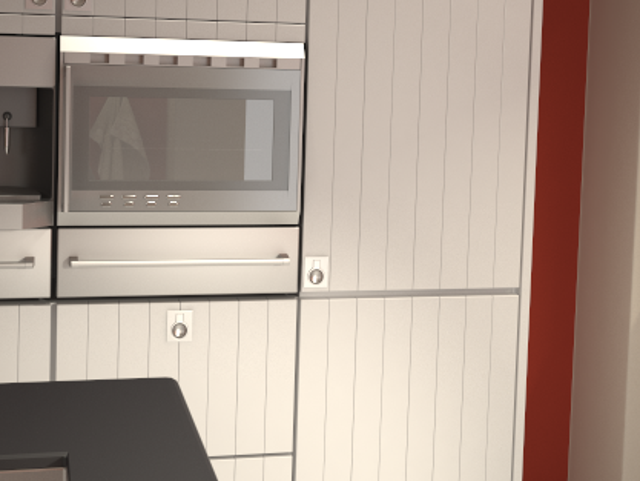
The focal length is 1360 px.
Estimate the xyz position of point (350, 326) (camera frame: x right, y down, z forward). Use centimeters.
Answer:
(8, 23, 367)

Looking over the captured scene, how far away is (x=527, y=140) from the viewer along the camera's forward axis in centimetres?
370

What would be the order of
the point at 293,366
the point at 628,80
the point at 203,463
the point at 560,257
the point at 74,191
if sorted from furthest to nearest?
1. the point at 560,257
2. the point at 628,80
3. the point at 293,366
4. the point at 74,191
5. the point at 203,463

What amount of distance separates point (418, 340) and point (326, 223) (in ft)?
1.37

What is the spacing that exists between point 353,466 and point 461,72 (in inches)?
43.3

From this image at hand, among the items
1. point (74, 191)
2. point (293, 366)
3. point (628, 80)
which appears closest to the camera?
point (74, 191)

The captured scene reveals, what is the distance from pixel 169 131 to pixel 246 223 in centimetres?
31

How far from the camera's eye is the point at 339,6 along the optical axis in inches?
139

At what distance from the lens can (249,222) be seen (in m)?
3.56

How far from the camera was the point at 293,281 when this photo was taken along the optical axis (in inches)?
143

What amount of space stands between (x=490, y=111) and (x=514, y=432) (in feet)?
2.97

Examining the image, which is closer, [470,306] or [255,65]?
[255,65]

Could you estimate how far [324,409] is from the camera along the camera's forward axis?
145 inches

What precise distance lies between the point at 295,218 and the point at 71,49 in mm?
714

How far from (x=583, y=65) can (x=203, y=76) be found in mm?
1561

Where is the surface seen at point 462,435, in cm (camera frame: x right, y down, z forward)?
(40, 54, 379)

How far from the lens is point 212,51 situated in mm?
3452

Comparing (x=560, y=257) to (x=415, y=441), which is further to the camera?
(x=560, y=257)

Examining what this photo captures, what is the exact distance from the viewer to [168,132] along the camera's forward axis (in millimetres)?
3464

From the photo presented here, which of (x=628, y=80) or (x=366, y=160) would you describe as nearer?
(x=366, y=160)

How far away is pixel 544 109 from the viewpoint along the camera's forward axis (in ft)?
14.6

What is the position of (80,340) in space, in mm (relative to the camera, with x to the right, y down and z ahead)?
(-602, 249, 3526)

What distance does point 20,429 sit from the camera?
2.27 m
